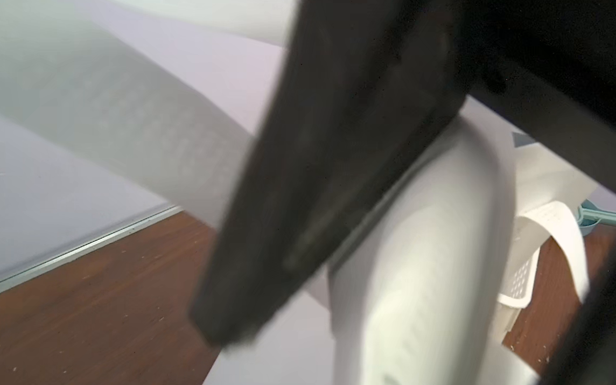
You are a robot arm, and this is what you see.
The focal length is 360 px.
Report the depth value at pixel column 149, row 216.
49.3 cm
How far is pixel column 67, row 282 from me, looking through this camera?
40.5 cm
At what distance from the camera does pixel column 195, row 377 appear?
31.7 cm
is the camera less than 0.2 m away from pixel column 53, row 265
No
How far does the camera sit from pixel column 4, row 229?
41.8 cm
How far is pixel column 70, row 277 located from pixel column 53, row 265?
2.8 cm
